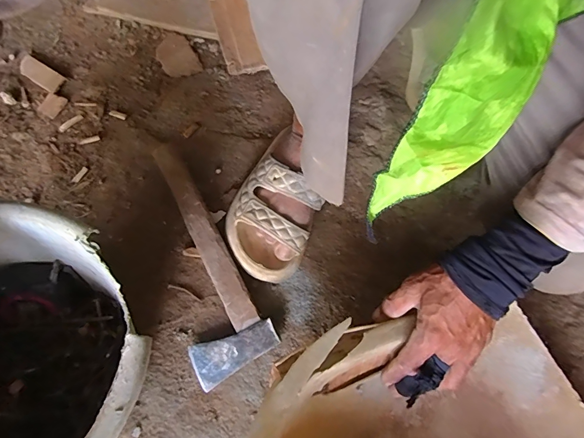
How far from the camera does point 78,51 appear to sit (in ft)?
2.068

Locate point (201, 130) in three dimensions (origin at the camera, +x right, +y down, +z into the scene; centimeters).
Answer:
(-14.5, -14.2, 59.8)

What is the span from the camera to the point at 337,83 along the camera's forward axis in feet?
0.780

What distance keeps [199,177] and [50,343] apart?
0.278 meters

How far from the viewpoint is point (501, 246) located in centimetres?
34.4

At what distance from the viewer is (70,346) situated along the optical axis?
0.383 meters

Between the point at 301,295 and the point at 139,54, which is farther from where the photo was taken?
the point at 139,54

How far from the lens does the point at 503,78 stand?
16.1 cm

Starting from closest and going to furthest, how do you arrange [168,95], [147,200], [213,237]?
[213,237], [147,200], [168,95]

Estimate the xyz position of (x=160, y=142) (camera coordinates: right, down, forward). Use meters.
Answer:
(-0.205, -0.118, 0.578)

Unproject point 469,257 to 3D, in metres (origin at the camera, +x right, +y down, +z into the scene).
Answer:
(0.155, 0.034, 0.349)

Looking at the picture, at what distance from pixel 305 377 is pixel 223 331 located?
15.3cm

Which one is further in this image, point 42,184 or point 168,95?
point 168,95

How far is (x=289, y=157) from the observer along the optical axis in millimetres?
502

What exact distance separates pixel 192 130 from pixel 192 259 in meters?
0.218

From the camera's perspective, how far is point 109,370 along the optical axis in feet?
1.254

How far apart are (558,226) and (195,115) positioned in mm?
501

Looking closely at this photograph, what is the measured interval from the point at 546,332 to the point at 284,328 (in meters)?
0.330

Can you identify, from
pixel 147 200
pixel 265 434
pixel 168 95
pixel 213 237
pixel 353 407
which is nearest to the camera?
pixel 265 434

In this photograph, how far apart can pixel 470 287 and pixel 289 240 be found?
20.7 cm

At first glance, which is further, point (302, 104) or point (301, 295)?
point (301, 295)

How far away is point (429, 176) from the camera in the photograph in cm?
25.2

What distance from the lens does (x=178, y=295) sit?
0.483 meters
